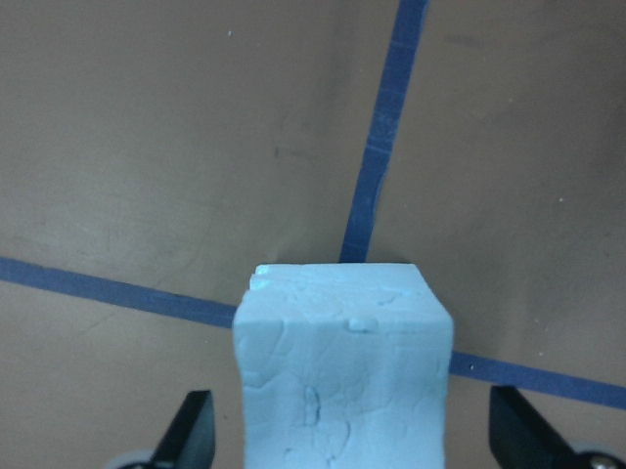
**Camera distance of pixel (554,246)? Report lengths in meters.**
0.174m

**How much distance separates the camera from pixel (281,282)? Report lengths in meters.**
0.147m

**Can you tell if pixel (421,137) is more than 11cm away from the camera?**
Yes

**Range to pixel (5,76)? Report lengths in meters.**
0.165m

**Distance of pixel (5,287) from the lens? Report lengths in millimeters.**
182mm

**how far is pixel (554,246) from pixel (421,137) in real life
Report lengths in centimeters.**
6.7cm

